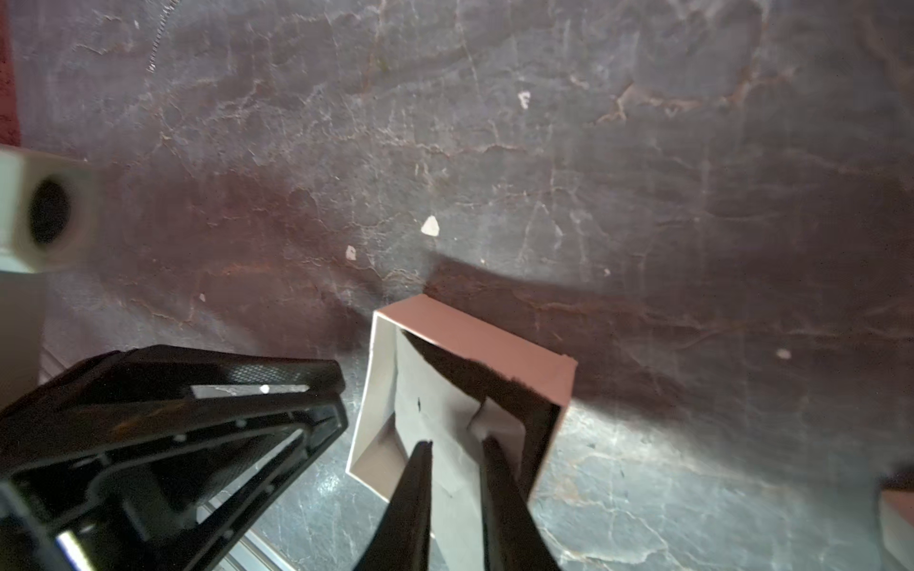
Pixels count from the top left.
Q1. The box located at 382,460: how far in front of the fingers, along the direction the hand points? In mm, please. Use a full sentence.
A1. The approach depth from the fingertips to the box located at 382,460 is about 28 mm.

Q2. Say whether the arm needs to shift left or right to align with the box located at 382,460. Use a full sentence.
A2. The box located at 382,460 is positioned to the gripper's left.

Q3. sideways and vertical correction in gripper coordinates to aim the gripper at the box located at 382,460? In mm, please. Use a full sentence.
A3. To line the gripper up with the box located at 382,460 in its own frame, it should move 30 mm left and 38 mm down.

